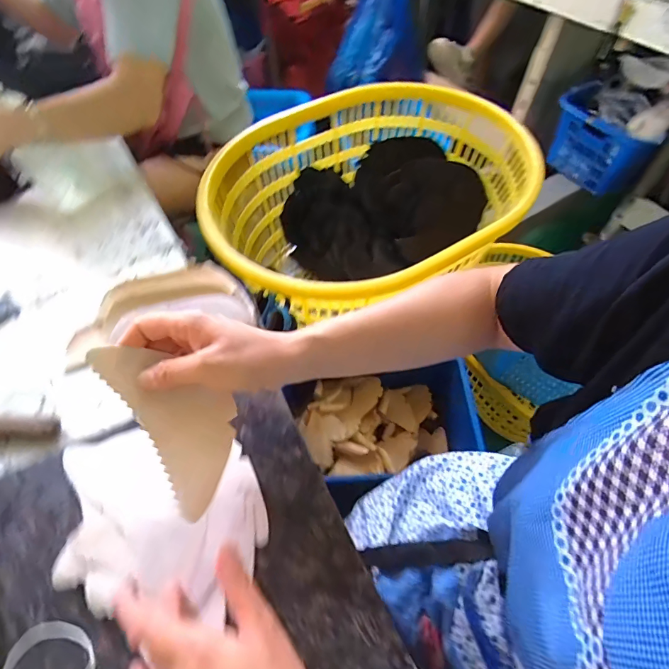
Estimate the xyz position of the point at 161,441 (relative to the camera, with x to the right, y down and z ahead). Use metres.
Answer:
(-0.134, 0.083, 0.307)

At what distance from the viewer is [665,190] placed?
4.199 feet

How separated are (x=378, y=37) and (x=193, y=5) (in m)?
1.07

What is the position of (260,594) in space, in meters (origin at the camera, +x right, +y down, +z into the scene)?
(-0.051, 0.178, 0.272)

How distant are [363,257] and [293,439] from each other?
1.797 ft

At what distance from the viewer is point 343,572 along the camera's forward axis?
0.34 m

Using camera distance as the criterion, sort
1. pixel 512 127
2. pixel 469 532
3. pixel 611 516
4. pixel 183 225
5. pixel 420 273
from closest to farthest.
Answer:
pixel 611 516
pixel 469 532
pixel 420 273
pixel 512 127
pixel 183 225

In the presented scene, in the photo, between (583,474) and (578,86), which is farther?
(578,86)

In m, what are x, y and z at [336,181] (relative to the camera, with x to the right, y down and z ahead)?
(0.006, -0.355, 0.916)

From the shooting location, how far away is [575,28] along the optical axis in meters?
1.06

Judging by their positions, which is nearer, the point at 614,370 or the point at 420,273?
the point at 614,370

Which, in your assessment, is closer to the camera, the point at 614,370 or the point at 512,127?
the point at 614,370

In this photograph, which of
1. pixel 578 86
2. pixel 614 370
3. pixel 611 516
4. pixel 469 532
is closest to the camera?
pixel 611 516

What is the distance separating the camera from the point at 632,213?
4.404 feet

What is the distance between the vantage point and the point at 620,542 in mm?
206

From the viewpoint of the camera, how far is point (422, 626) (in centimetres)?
42.2

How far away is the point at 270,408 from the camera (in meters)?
0.43

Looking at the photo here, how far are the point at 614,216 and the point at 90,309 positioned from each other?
1607 mm

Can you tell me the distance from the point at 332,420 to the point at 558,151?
1.23m

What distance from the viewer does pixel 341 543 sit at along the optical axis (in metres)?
0.35

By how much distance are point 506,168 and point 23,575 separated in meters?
0.92

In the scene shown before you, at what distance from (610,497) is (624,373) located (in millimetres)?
74

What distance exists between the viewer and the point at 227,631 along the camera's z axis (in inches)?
9.97
